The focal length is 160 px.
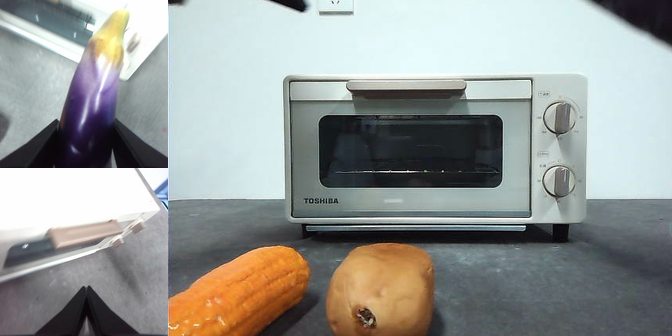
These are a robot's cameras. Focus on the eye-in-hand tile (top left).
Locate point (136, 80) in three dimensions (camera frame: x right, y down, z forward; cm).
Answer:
(12.4, -0.9, 38.6)

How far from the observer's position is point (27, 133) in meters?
0.316

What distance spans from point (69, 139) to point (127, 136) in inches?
1.24

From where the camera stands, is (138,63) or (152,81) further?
(152,81)

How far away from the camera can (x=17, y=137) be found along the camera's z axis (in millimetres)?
311

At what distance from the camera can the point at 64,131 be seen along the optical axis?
9.1 cm

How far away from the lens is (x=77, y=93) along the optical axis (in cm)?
9.1

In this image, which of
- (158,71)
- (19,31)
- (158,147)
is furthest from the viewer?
(158,71)

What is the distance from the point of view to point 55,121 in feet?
0.374

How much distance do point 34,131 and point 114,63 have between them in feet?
0.899

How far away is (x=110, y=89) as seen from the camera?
0.091 m

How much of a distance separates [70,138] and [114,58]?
0.050 meters

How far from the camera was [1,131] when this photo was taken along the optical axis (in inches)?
12.28

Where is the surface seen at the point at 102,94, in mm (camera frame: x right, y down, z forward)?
(10, 6, 89)

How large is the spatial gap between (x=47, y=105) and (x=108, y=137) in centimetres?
26.4

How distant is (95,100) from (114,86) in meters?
0.015

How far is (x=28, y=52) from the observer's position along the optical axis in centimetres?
38.1

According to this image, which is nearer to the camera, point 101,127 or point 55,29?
point 101,127

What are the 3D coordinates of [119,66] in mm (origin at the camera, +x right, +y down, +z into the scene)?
(20, -10, 94)

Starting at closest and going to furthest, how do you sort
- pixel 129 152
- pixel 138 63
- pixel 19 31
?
pixel 129 152, pixel 138 63, pixel 19 31

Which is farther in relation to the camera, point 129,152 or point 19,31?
point 19,31

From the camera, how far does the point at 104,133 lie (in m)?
0.090

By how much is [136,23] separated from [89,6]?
0.067 meters
